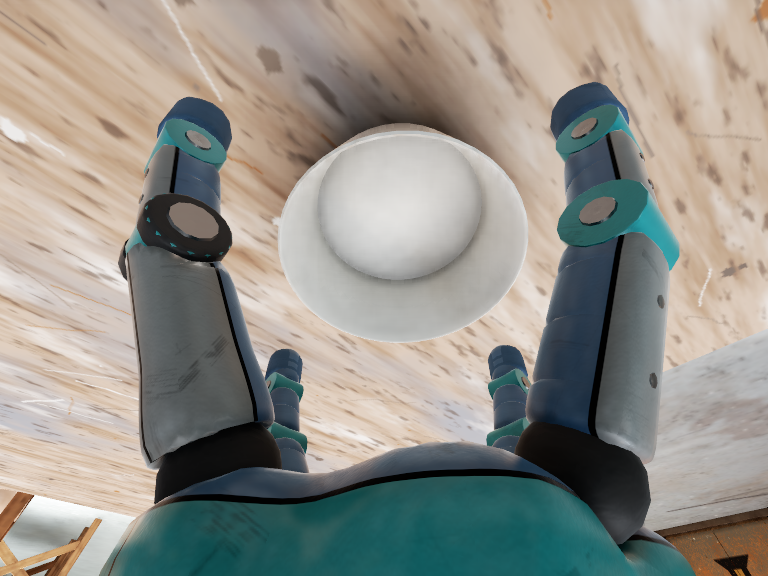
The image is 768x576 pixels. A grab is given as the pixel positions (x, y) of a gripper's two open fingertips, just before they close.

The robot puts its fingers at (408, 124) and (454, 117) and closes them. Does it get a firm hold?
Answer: No

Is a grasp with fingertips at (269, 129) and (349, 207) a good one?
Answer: Yes

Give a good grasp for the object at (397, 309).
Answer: [[275, 238], [330, 235]]

